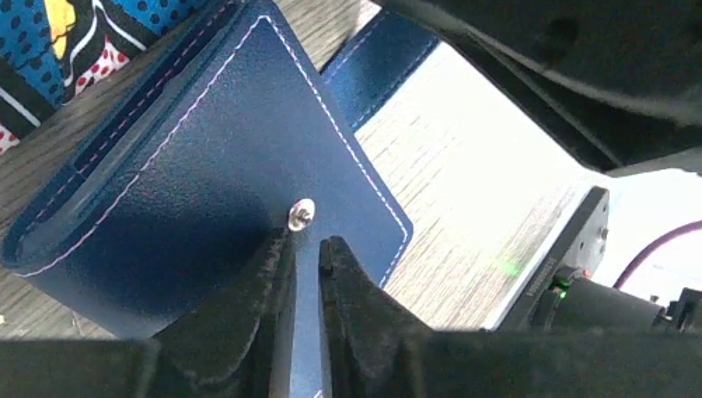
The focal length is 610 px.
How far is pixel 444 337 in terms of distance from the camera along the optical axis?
35 millimetres

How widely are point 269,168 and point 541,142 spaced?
0.225m

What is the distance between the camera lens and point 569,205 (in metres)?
0.398

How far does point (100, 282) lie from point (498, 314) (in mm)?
272

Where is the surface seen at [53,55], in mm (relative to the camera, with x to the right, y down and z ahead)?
(-51, -25, 100)

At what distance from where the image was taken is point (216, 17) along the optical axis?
0.416ft

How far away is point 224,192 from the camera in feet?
0.418

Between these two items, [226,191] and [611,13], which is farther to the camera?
[226,191]

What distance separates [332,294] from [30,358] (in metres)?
0.070

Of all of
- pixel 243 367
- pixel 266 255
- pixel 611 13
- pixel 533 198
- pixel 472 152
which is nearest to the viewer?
pixel 243 367

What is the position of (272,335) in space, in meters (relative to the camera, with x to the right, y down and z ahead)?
(-0.012, 0.020, 0.090)

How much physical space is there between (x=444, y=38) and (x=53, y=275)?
0.105m

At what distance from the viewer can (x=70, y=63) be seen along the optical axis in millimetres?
106

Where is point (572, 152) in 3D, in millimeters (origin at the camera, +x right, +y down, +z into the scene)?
(53, -11, 147)

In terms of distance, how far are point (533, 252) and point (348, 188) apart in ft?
0.779

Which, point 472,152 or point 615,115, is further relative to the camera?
point 472,152

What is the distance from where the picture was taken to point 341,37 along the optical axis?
173mm

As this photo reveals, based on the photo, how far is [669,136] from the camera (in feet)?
0.387

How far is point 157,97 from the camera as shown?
0.120 m

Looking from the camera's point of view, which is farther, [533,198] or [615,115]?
[533,198]

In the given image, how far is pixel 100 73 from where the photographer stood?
0.115m

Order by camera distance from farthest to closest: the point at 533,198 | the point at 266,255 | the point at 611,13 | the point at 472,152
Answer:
the point at 533,198, the point at 472,152, the point at 266,255, the point at 611,13

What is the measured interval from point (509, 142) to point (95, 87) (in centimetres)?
21.4
